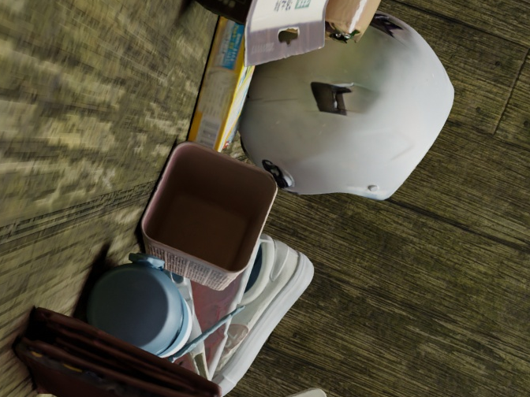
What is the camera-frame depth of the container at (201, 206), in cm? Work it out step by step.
Opposite edges: (235, 158), (186, 278)
Real size across the line of sight ≈ 11.0 cm
Size in the image = √((235 − 186)² + (278 − 158)²) = 130 px
Focal length ≈ 720 px
Depth = focal length × real size ÷ size in the image = 720 × 11.0 ÷ 130 = 60.9 cm
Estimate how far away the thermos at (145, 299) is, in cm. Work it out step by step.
Opposite edges: (92, 287), (190, 331)
Real size across the line of sight ≈ 8.1 cm
Size in the image = √((190 − 92)² + (331 − 287)²) = 107 px
Depth = focal length × real size ÷ size in the image = 720 × 8.1 ÷ 107 = 54.5 cm
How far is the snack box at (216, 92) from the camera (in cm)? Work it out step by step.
Opposite edges: (241, 24), (209, 146)
Real size across the line of sight ≈ 11.0 cm
Size in the image = √((241 − 209)² + (146 − 24)²) = 126 px
Depth = focal length × real size ÷ size in the image = 720 × 11.0 ÷ 126 = 62.9 cm
